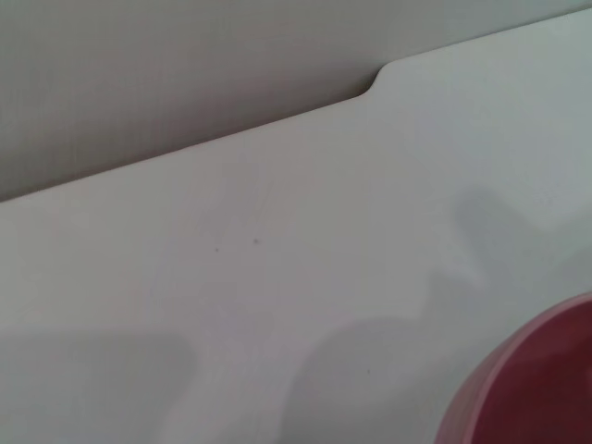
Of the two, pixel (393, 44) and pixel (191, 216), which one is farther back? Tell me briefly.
I think pixel (393, 44).
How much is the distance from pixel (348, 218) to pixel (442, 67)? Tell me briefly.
Best guess: 20 centimetres.
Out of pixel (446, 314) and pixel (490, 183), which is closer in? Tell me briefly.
Pixel (446, 314) sits closer.
